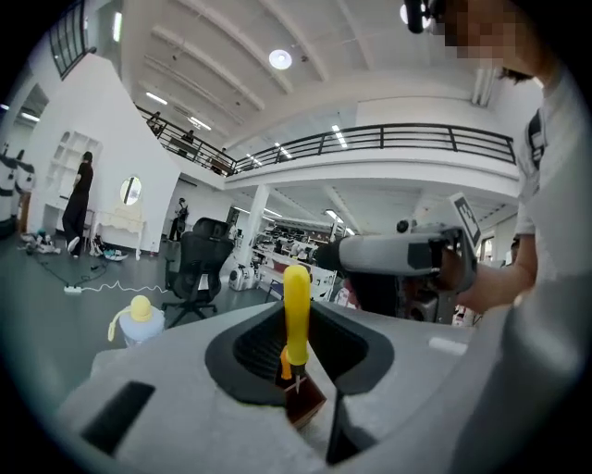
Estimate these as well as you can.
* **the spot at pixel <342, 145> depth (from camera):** 272.2 cm.
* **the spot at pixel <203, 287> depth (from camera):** 115.9 cm.
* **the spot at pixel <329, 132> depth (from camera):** 273.4 cm.
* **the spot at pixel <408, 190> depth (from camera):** 239.8 cm.
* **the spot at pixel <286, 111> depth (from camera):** 401.7 cm.
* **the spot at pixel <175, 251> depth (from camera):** 333.6 cm.
